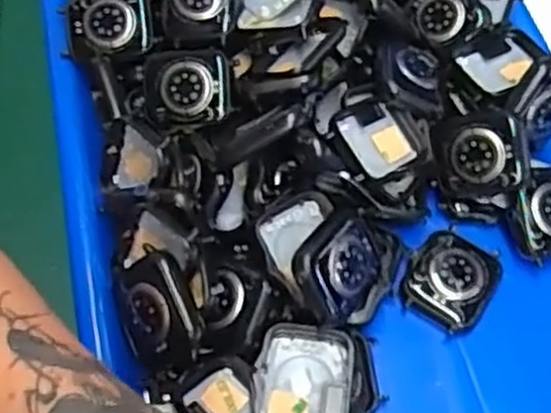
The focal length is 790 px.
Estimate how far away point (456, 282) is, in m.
0.353
